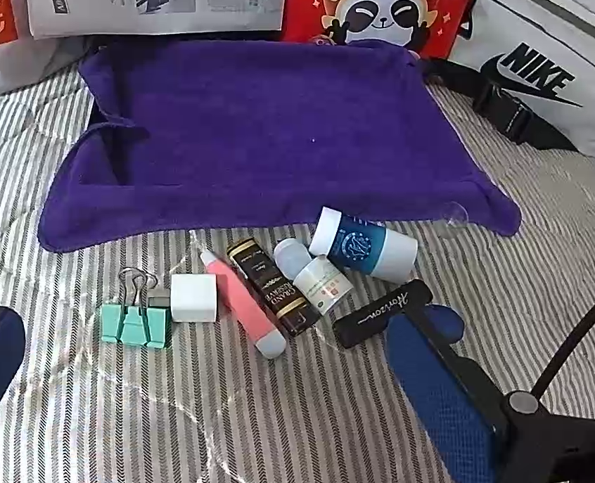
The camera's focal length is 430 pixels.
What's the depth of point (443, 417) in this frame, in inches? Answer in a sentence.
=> Point (443, 417) is at a depth of 3.4 inches.
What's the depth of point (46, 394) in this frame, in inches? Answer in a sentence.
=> Point (46, 394) is at a depth of 8.8 inches.
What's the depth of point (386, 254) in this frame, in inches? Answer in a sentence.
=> Point (386, 254) is at a depth of 11.6 inches.
